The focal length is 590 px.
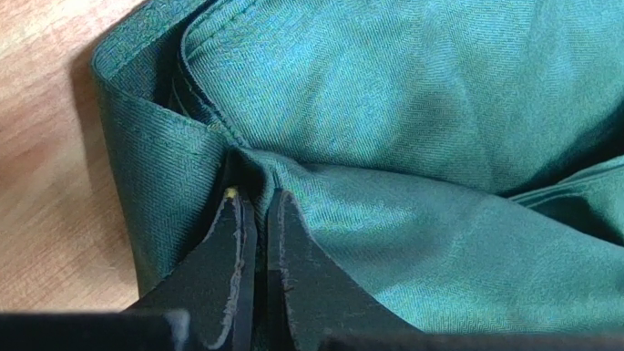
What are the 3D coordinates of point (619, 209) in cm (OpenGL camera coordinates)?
(12.8, -1.4, -25.8)

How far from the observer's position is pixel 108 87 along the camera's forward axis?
0.403 ft

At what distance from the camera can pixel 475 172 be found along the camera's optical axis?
210mm

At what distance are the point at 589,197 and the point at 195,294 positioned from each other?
0.676ft

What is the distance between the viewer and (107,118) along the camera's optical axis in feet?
0.417

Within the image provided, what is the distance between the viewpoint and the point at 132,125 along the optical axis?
0.126 m

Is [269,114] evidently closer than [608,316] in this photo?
Yes

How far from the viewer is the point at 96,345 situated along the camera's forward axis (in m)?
0.032

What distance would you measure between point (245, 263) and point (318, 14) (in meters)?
0.080

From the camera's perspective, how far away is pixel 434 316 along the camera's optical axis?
0.189 meters

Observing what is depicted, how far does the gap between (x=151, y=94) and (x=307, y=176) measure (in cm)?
4.8

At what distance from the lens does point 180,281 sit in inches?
3.46

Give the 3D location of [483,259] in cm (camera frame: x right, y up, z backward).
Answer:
(5.5, -2.7, -19.8)

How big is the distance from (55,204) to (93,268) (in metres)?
0.019

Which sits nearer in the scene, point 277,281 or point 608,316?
point 277,281

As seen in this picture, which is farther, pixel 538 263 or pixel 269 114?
pixel 538 263

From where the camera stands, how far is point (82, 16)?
0.120m

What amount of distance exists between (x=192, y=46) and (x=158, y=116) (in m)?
0.020

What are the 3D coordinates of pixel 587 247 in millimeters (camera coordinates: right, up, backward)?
(102, -26, -231)

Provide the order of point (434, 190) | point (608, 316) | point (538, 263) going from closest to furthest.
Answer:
point (434, 190)
point (538, 263)
point (608, 316)

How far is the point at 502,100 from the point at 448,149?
0.091 feet

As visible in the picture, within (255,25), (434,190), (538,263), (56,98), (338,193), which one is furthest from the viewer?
(538,263)

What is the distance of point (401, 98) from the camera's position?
0.179 meters
